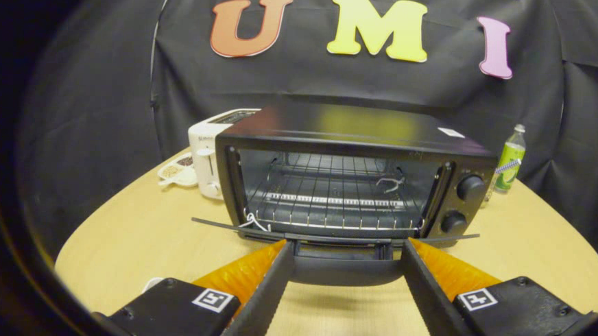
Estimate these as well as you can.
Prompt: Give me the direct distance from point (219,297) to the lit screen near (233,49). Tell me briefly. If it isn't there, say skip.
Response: skip

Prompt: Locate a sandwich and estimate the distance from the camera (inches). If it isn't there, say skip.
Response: skip

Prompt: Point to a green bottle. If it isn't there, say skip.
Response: (508,155)

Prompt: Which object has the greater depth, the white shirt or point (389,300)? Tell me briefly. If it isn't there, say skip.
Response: skip

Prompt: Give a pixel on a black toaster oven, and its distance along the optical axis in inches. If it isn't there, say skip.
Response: (349,136), 8.9 inches

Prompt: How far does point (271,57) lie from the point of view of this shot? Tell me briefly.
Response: Point (271,57) appears at a camera distance of 25.7 inches.

